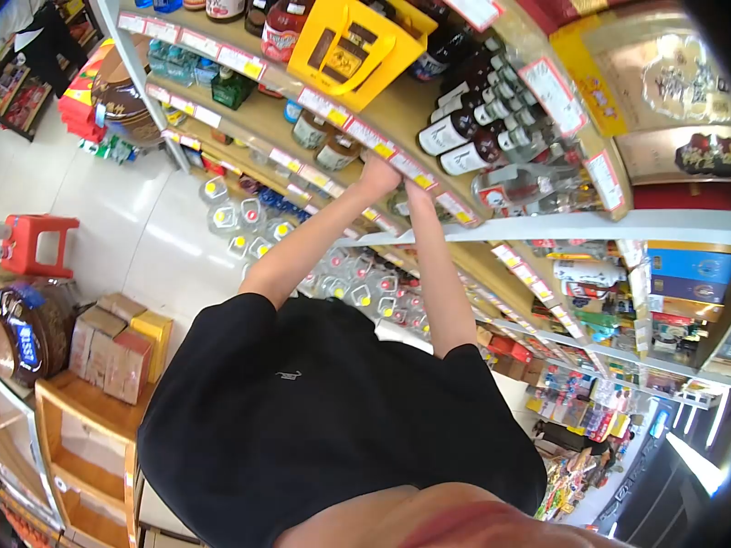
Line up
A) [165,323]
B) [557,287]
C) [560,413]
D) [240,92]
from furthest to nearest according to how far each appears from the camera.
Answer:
[560,413] → [165,323] → [557,287] → [240,92]

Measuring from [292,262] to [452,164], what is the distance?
0.305 m

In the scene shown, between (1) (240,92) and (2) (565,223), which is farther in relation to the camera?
(1) (240,92)

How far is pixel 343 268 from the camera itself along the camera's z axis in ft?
4.658

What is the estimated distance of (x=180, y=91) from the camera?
480 millimetres

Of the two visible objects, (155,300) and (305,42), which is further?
(155,300)

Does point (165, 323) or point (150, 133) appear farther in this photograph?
point (165, 323)

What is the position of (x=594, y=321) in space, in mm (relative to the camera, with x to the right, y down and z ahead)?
(781, 156, 699)

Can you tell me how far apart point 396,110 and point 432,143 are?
91 mm

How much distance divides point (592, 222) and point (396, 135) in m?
0.344

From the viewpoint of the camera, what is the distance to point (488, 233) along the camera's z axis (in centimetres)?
52.2

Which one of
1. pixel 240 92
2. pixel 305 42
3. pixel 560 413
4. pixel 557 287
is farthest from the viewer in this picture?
pixel 560 413

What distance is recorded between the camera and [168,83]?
1.488ft

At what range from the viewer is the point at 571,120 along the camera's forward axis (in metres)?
0.190

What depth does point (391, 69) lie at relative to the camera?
27.5cm

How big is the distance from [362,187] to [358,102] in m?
0.164

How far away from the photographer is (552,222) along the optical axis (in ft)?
1.251

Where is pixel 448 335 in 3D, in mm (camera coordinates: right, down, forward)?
(143, 104, 457)

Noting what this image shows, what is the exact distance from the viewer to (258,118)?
1.893ft

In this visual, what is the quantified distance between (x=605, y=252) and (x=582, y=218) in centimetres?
20.4

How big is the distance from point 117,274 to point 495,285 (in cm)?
187.4

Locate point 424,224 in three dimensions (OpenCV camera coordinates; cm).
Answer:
(10.7, -8.9, 49.3)

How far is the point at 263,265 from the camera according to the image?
0.396 meters
